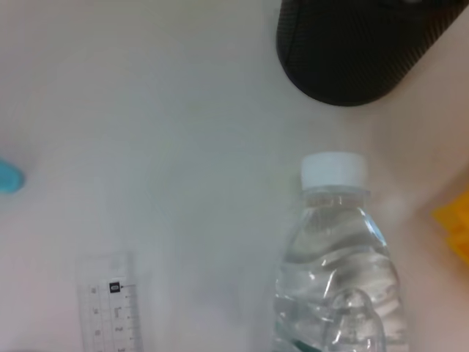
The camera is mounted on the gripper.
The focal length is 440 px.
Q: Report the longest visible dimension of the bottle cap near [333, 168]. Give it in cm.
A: Maybe 3.7 cm.
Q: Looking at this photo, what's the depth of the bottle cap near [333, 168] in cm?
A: That's 23.4 cm.
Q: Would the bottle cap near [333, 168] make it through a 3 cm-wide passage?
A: yes
